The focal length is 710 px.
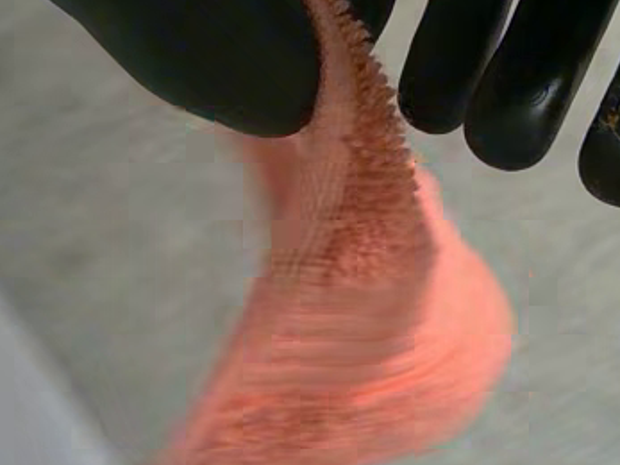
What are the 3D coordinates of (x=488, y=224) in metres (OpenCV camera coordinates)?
(0.160, -0.007, 0.617)

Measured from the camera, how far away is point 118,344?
670 millimetres

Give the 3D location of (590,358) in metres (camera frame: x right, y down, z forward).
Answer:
(0.253, 0.115, 0.616)

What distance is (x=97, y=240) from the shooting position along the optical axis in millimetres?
666

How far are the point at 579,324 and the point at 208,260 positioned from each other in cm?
33.9

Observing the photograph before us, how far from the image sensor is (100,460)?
666 millimetres

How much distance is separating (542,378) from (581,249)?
12.2 cm

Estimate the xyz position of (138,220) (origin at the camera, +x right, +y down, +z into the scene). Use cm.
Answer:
(-15.2, -1.1, 65.9)

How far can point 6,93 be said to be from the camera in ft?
2.186

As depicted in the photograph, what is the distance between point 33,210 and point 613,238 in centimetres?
52.3

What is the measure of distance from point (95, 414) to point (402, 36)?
0.438m

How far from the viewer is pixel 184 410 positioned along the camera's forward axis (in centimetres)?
66.6

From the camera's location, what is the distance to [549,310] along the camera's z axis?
2.023 feet

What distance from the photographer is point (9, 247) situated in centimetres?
67.6

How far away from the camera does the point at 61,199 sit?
2.188 ft

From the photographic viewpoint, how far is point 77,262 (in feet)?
2.196
